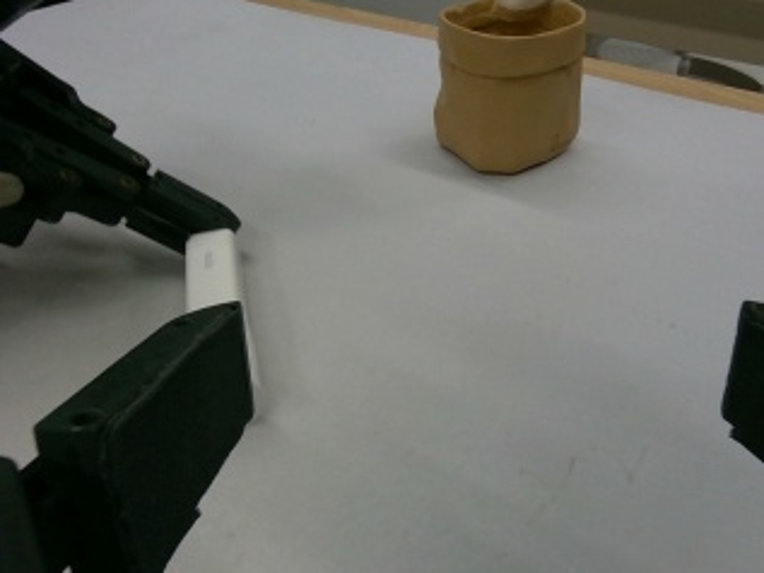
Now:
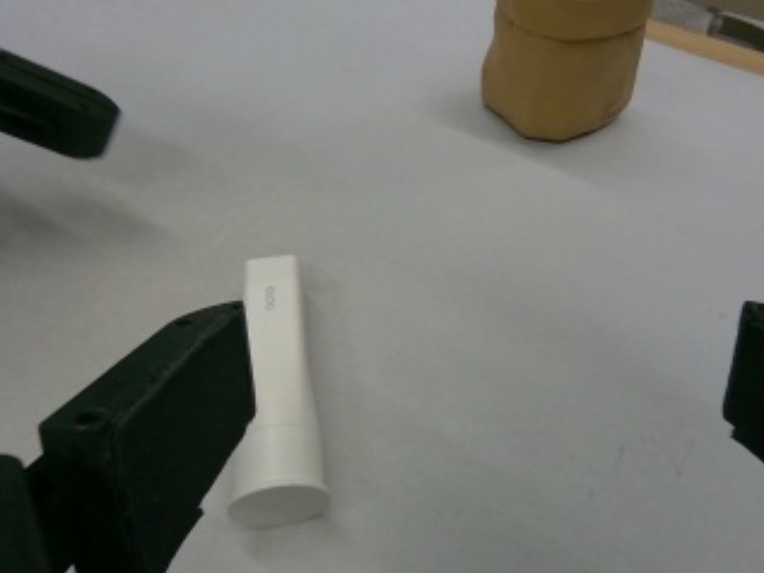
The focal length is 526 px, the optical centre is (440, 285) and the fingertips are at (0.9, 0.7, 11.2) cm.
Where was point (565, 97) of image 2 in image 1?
[510, 131]
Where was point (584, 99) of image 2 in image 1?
[530, 133]
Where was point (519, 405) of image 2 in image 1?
[470, 423]
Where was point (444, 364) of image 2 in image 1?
[397, 388]
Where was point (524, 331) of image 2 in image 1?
[477, 352]
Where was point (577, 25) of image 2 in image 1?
[513, 63]
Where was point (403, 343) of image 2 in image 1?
[356, 370]
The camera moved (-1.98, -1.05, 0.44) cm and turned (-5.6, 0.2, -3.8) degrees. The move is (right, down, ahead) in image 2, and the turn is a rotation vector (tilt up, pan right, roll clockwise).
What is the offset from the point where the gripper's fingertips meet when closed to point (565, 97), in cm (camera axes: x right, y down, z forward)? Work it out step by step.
In image 1: (510, 131)
Lens distortion: small
With the camera's turn undone = (510, 131) rotated by (5.6, -0.2, 3.8) degrees = (523, 79)
Parallax in x = 523 - 565 = -42 px
Pixels from centre = 523 - 440 = 83 px
Depth = (focal length * move right - pixels from centre * move ahead) / parallax = (526 * (-1.98) - 83 * 0.44) / (-42) = (-1041.48 - 36.52) / (-42) = -1078 / (-42) = 25.7 cm
Right of the camera = (x - centre x) * depth / focal length = (565 - 440) * 25.7 / 526 = 6.1 cm
Down from the camera = (y - centre y) * depth / focal length = (97 - 285) * 25.7 / 526 = -9.2 cm
From the fingertips = (right, down, depth) - fingertips = (6.1, -9.2, 25.7) - (0.9, 0.7, 11.2) = (5.2, -9.9, 14.5) cm
Would closing now pinch that exact spot? no
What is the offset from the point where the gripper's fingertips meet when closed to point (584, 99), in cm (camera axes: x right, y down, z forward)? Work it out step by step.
In image 1: (530, 133)
Lens distortion: small
With the camera's turn undone = (530, 133) rotated by (5.6, -0.2, 3.8) degrees = (543, 82)
Parallax in x = 543 - 584 = -41 px
Pixels from centre = 543 - 440 = 103 px
Depth = (focal length * move right - pixels from centre * move ahead) / parallax = (526 * (-1.98) - 103 * 0.44) / (-41) = (-1041.48 - 45.32) / (-41) = -1086.8 / (-41) = 26.5 cm
Right of the camera = (x - centre x) * depth / focal length = (584 - 440) * 26.5 / 526 = 7.3 cm
Down from the camera = (y - centre y) * depth / focal length = (99 - 285) * 26.5 / 526 = -9.4 cm
From the fingertips = (right, down, depth) - fingertips = (7.3, -9.4, 26.5) - (0.9, 0.7, 11.2) = (6.4, -10.1, 15.3) cm
Would closing now pinch that exact spot? no
